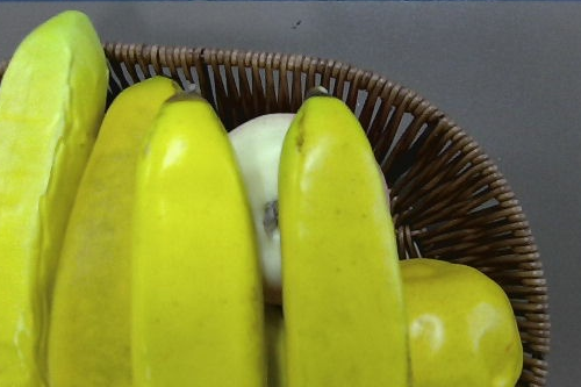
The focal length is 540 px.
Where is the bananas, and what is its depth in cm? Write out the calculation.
Position in the image: (330, 314)
Opposite edges: (283, 296), (402, 291)
Size in pixels = √((402 − 283)² + (296 − 291)²) = 119 px
Physical size ≈ 3.6 cm
Depth = focal length × physical size / size in pixels = 540 × 3.6 / 119 = 16.3 cm
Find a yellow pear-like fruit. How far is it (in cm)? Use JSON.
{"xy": [464, 362], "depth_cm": 18.2}
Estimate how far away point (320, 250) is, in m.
0.158
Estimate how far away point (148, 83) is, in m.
0.226
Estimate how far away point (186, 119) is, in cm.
17.0
